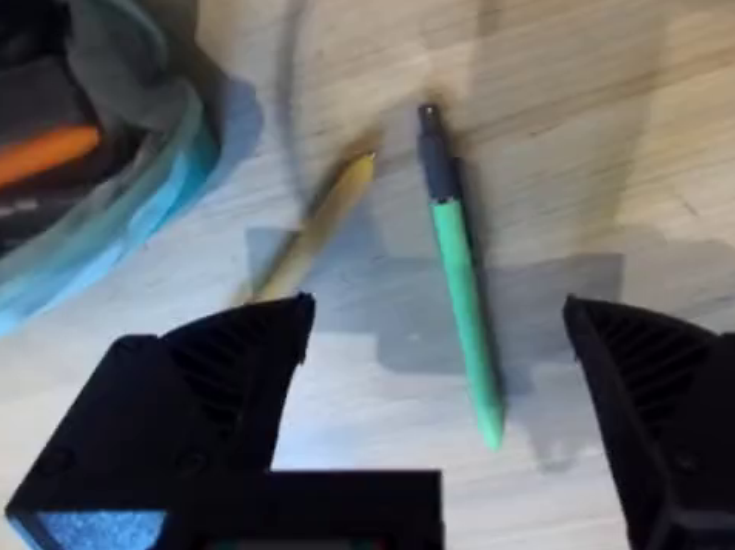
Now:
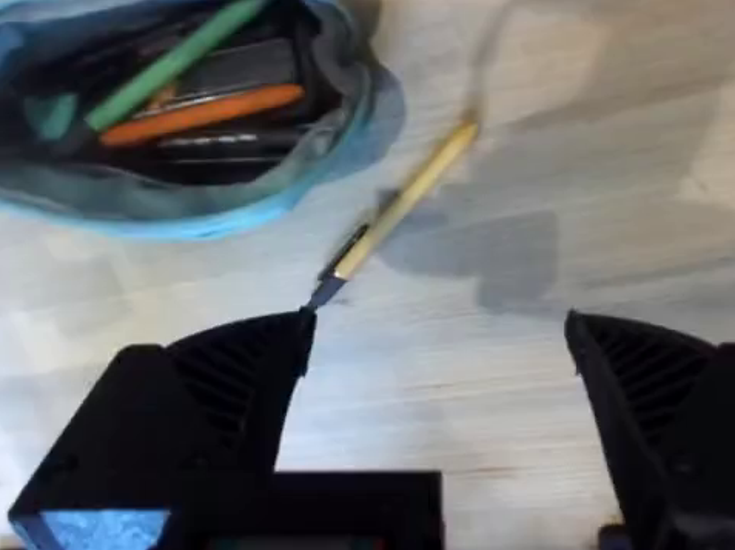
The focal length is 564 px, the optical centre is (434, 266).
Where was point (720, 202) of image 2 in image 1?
[715, 227]
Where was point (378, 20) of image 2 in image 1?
[210, 13]
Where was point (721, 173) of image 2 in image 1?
[716, 189]
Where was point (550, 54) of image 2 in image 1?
[468, 44]
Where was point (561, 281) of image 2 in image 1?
[516, 345]
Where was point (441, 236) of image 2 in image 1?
[348, 304]
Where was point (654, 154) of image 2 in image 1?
[624, 172]
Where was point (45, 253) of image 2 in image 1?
out of view
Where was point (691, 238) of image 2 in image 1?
[680, 275]
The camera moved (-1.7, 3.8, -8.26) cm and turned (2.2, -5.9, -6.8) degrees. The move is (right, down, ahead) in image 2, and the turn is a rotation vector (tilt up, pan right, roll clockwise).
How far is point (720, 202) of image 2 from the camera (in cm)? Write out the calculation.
Match in image 1: (715, 227)
Lens distortion: small
Corrected for the turn = (715, 227) rotated by (-2.2, 5.9, 6.8) degrees = (793, 286)
Parallax in y = 286 − 202 = 84 px
Pixels from centre = 286 − 266 = 20 px
Depth = (focal length × move down − pixels from centre × move ahead) ÷ parallax = (564 × 3.8 − 20 × (-8.26)) ÷ 84 = (2143.2 − (-165.2)) ÷ 84 = 2308.4 ÷ 84 = 27.5 cm
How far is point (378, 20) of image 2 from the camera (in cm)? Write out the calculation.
Match in image 1: (210, 13)
Lens distortion: small
Corrected for the turn = (210, 13) rotated by (-2.2, 5.9, 6.8) degrees = (306, 26)
Parallax in x = 306 − 378 = -72 px
Pixels from centre = 306 − 434 = -128 px
Depth = (focal length × move right − pixels from centre × move ahead) ÷ parallax = (564 × (-1.7) − (-128) × (-8.26)) ÷ (-72) = (-958.8 − 1057.28) ÷ (-72) = -2016.08 ÷ (-72) = 28.0 cm
